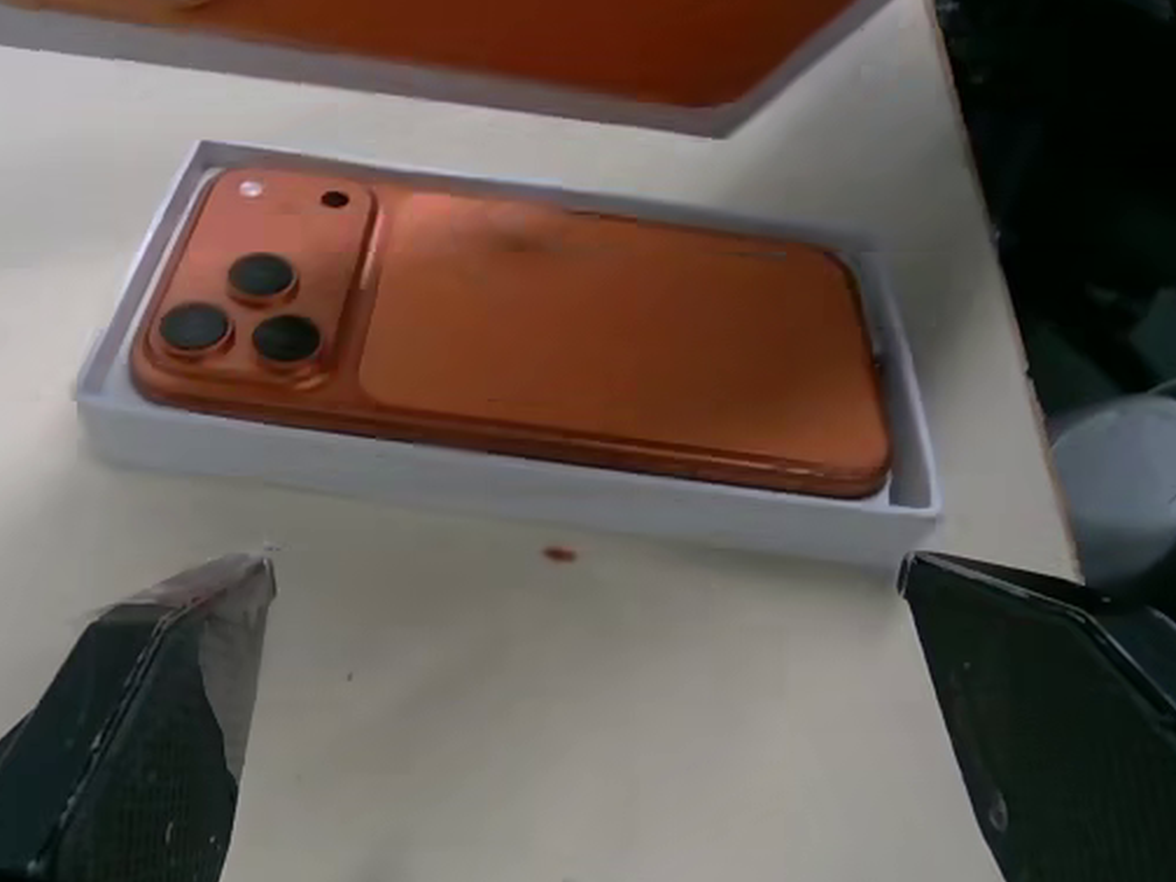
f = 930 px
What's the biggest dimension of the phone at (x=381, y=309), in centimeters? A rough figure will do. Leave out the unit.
16
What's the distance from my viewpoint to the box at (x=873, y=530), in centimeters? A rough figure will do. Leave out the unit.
20
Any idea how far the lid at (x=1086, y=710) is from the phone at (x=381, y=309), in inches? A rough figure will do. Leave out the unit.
7
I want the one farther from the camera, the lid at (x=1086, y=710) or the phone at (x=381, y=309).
phone
